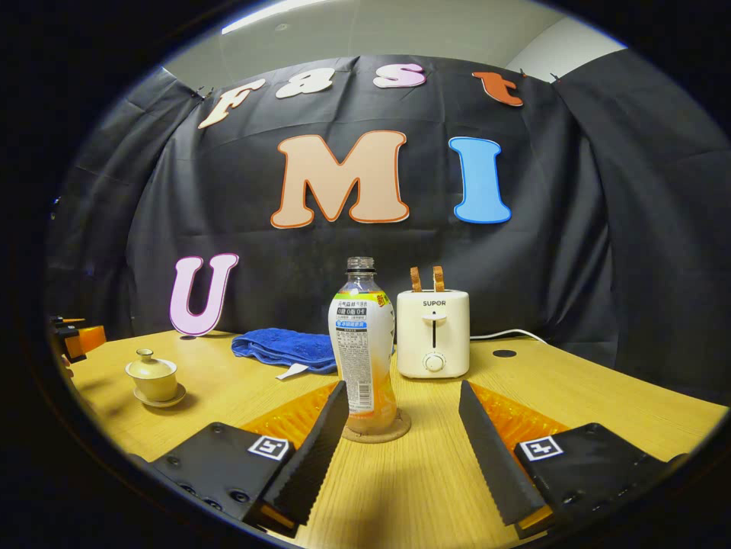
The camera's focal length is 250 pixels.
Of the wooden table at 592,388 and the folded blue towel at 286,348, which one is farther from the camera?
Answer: The folded blue towel
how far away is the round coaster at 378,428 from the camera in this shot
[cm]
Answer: 11.5 centimeters
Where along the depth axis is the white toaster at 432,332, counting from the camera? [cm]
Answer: 19.3 centimeters
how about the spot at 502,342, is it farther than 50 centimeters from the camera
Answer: Nope
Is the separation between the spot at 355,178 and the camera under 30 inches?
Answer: Yep
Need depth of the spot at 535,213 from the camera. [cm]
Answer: 28.1 centimeters
